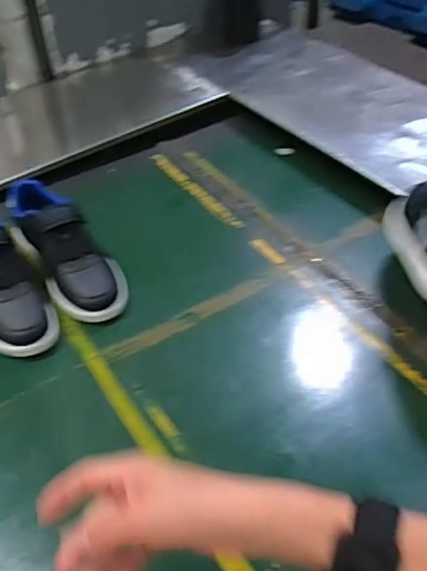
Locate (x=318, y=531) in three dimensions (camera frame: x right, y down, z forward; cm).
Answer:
(5.8, 13.6, 29.8)

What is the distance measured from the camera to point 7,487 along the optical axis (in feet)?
1.767

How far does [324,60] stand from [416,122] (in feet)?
0.841

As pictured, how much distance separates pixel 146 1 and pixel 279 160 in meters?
0.445

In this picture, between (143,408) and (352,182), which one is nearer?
(143,408)

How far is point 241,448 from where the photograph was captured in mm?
584

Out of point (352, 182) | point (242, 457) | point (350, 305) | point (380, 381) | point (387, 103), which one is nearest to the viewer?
point (242, 457)

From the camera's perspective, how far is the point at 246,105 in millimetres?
1061

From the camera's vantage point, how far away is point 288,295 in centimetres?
75.6

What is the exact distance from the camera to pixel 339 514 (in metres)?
0.302

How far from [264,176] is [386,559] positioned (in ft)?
2.447

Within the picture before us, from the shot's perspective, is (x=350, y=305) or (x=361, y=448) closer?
(x=361, y=448)

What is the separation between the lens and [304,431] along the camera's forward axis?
0.604 m

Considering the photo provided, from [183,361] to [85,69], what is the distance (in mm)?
724

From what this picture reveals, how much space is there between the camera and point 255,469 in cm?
56.6

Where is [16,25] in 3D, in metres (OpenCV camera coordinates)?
(-0.351, -0.454, 1.044)

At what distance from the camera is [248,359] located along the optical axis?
0.676 metres

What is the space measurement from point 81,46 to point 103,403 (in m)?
0.769

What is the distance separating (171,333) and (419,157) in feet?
1.558

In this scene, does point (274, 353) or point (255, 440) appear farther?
point (274, 353)

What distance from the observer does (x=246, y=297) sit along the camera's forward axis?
745 millimetres

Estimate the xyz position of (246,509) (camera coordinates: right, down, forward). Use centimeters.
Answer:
(1.9, 12.7, 30.8)

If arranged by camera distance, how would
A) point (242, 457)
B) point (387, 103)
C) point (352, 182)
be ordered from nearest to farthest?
point (242, 457) < point (352, 182) < point (387, 103)
